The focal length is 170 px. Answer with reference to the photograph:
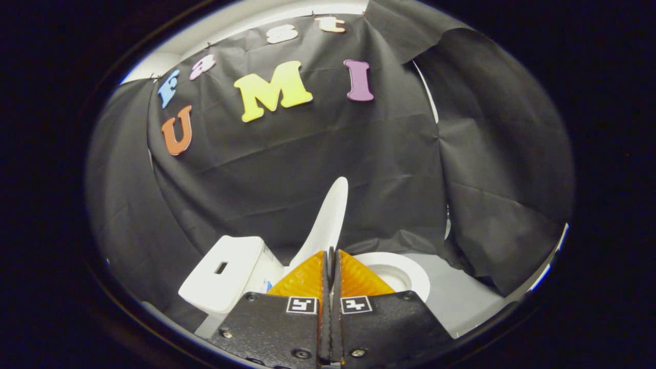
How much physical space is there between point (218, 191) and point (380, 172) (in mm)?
1023

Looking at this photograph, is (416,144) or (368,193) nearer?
(416,144)

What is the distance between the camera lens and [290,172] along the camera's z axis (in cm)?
89.3

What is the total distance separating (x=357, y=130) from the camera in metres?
0.834

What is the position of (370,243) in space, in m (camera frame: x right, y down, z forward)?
(0.277, 0.469, 1.119)

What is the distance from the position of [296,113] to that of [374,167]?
549 mm

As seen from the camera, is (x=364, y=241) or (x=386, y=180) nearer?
(x=386, y=180)

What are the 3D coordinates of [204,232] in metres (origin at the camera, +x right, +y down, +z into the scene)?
(-0.991, 0.408, 0.937)

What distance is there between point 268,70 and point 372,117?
67.1 centimetres

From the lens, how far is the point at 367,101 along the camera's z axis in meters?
0.765

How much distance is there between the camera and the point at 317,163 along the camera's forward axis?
0.889 m

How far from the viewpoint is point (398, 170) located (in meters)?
0.927

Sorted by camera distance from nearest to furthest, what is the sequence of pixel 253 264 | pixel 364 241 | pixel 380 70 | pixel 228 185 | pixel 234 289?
1. pixel 234 289
2. pixel 253 264
3. pixel 380 70
4. pixel 228 185
5. pixel 364 241

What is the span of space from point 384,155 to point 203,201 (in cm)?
124.1

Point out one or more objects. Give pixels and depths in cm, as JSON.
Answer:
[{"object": "tank", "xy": [225, 271], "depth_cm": 32.3}]

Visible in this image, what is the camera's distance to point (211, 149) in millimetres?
769

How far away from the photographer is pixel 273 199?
947 millimetres

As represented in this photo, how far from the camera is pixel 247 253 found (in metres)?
0.418
